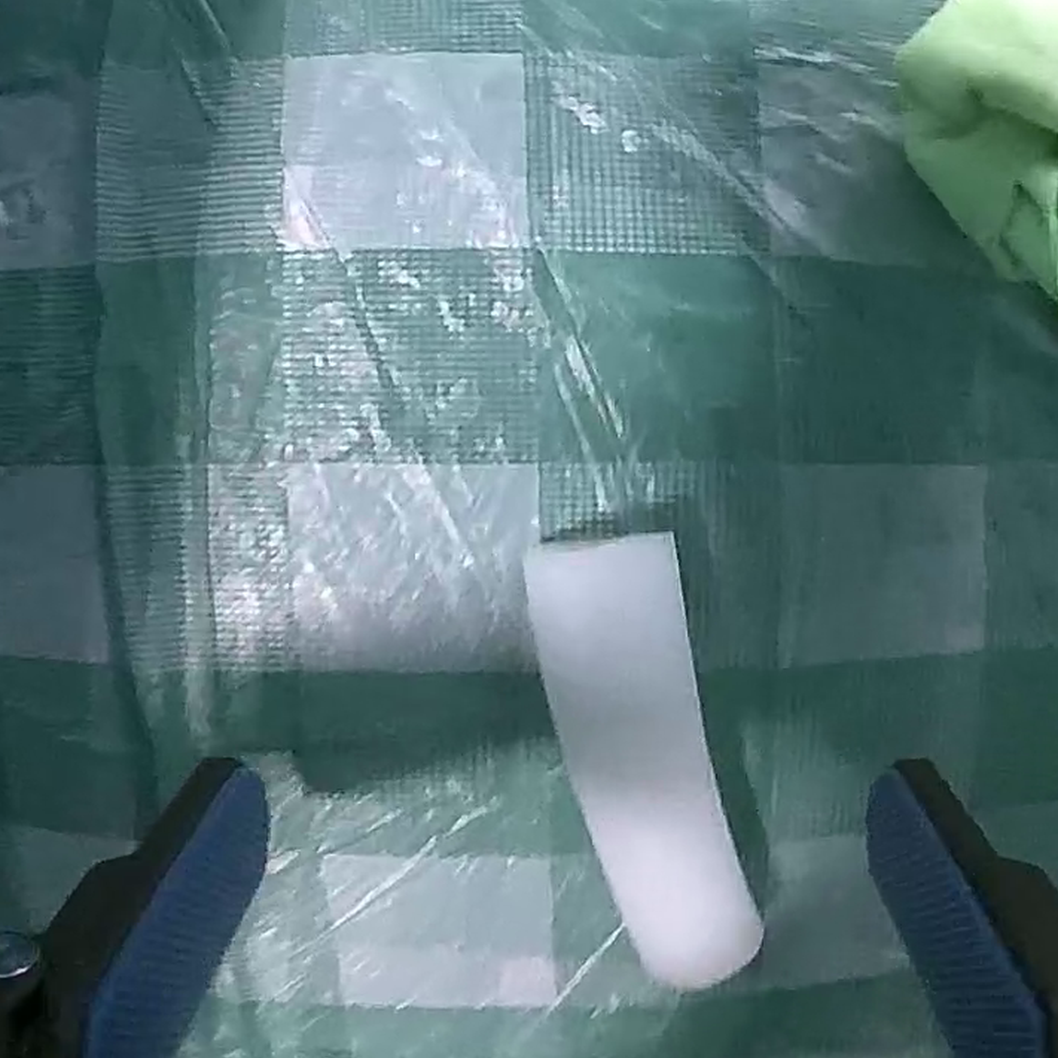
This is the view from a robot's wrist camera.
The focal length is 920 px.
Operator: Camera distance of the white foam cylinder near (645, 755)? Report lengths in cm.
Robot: It's 12.2 centimetres away.
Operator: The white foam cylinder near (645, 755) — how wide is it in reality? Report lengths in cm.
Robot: About 2.0 centimetres across.
